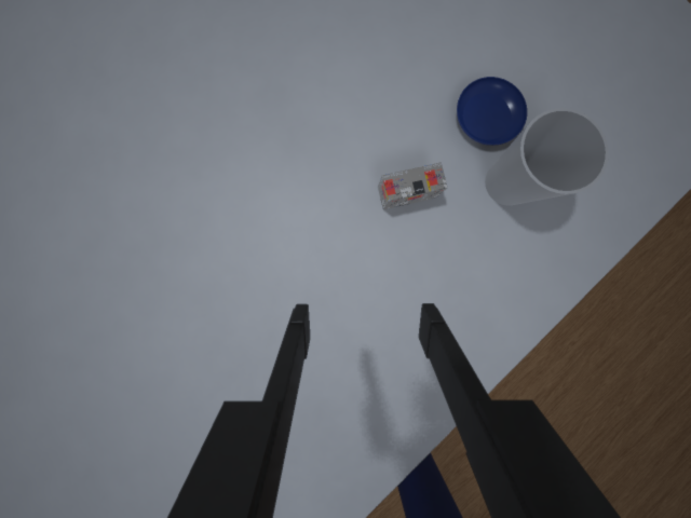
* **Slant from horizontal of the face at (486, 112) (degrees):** 0
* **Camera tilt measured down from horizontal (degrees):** 86
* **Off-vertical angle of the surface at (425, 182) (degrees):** 90
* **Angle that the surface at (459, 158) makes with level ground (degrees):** 0
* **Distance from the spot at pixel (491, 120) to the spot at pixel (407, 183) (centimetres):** 16
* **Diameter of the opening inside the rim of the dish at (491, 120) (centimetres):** 9
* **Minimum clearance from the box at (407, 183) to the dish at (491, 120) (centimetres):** 7
